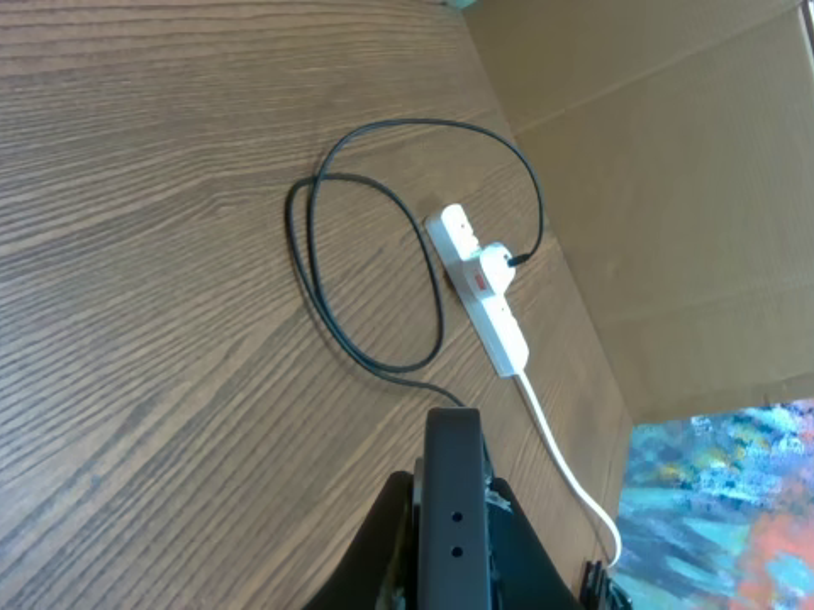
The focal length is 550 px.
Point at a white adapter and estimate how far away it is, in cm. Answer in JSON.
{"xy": [477, 265], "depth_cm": 59.0}
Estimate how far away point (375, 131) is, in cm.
57.1
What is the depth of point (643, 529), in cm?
118.0
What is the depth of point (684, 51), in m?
0.791
